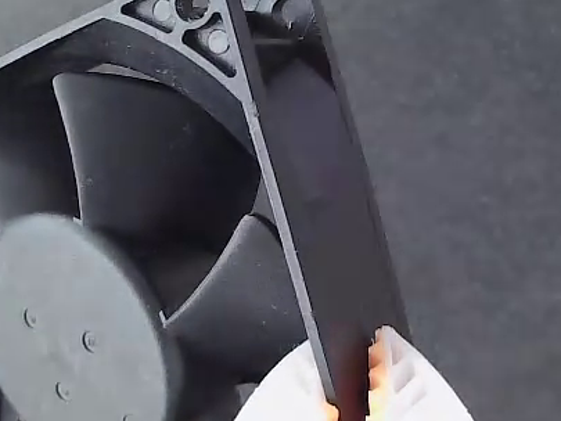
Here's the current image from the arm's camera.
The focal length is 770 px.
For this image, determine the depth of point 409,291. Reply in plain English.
The camera sees point 409,291 at a depth of 13.7 inches.
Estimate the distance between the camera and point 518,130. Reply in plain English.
The distance between the camera and point 518,130 comes out to 13.7 inches.
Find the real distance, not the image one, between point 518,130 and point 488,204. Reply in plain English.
As the crow flies, point 518,130 to point 488,204 is 1.5 inches.
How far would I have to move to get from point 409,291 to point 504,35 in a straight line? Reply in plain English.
The straight-line distance between point 409,291 and point 504,35 is 5.4 inches.
